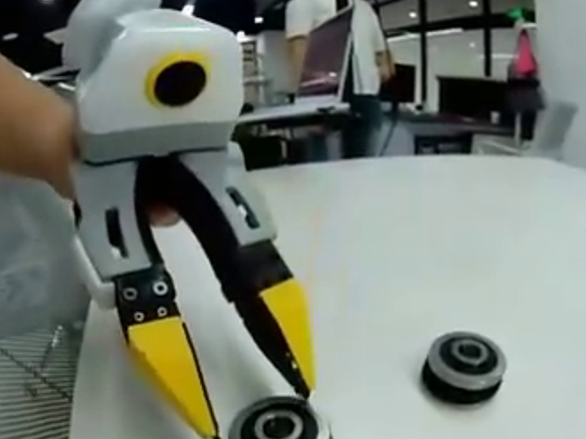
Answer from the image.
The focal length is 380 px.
- Which is nearer to us in this shot, the point at (459, 169) or the point at (427, 123)? Answer in a sentence.
- The point at (459, 169) is closer.
- For this image, determine the depth of the point at (400, 98). Tell me briefly.
- Around 8.2 feet.
- The point at (291, 360) is how far from the camera? Answer in a sentence.
- I'd say 0.5 feet.
- distance camera the point at (537, 112)
Tell me briefly.
- Looks like 6.0 feet.
- Determine whether the point at (174, 78) is positioned farther from the camera than the point at (439, 123).
- nope
- how far is it the point at (400, 98) to the point at (459, 169)
Tell me briefly.
- Estimated: 6.6 feet.
